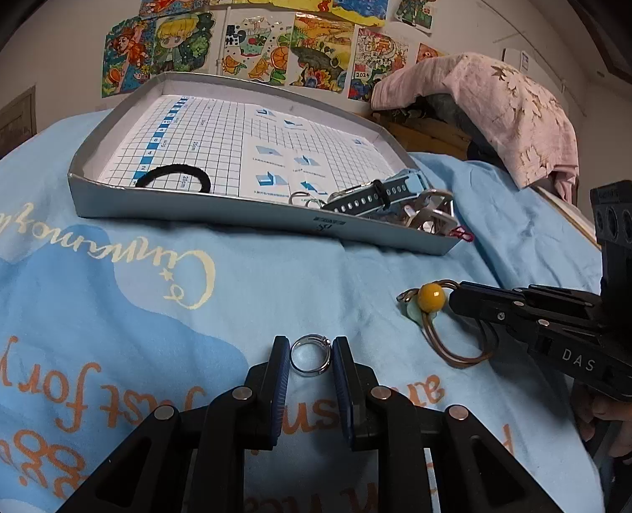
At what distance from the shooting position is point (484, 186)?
38.0 cm

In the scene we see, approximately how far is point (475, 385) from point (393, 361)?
0.052m

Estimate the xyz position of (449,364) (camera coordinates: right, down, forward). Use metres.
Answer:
(0.073, 0.057, 0.118)

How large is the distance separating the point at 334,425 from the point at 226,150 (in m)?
0.227

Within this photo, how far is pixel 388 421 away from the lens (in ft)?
0.195

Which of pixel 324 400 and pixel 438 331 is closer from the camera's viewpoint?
pixel 324 400

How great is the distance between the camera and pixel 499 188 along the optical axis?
39.1 cm

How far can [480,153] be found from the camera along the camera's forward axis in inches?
21.40

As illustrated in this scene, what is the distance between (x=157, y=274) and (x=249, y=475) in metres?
0.109

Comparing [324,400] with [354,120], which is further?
[354,120]

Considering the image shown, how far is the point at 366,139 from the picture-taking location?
0.391 m

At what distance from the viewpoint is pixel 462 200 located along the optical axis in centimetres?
32.6

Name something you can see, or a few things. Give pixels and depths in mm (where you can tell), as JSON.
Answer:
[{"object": "pink cloth", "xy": [494, 110], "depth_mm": 433}, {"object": "grey tray", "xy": [248, 216], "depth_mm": 161}, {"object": "black hair band", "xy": [174, 176]}, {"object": "silver ring", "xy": [310, 356]}]

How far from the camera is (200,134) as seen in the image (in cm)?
21.5

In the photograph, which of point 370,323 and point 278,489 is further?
point 370,323

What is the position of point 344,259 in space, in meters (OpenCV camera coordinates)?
(0.019, 0.002, 0.178)

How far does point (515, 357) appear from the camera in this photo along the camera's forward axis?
12.3 cm

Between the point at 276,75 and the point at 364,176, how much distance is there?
35.60 inches
